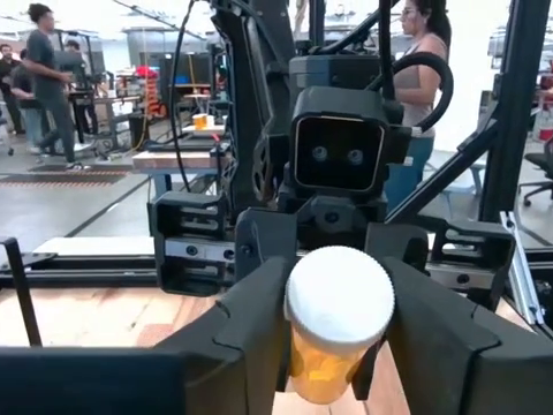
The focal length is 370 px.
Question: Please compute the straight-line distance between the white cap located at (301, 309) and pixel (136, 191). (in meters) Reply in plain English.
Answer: approx 4.0 m

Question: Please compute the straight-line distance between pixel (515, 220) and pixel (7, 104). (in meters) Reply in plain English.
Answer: approx 6.2 m

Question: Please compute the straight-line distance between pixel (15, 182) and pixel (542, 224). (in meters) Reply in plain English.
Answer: approx 5.2 m

